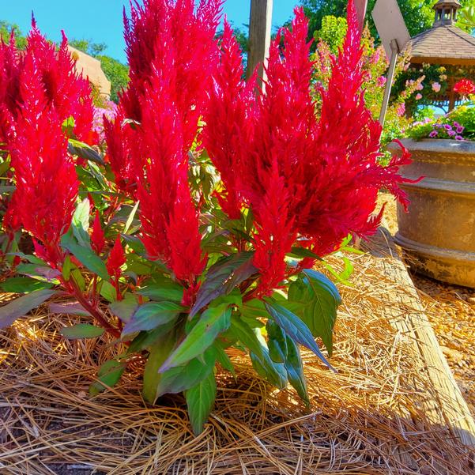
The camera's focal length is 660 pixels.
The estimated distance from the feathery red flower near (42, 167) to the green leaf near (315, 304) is 36.0 cm.
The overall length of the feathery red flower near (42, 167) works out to 23.6 cm.
